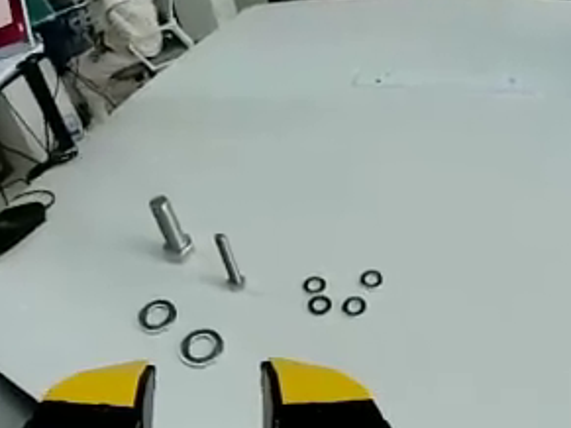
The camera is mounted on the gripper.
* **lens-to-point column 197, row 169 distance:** 21 in
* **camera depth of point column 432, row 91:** 23 in
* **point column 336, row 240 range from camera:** 15 in
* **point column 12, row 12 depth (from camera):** 22 in
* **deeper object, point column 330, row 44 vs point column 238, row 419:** point column 330, row 44
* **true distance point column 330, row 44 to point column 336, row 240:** 22 in
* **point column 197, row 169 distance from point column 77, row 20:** 111 in
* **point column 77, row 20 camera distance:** 100 in
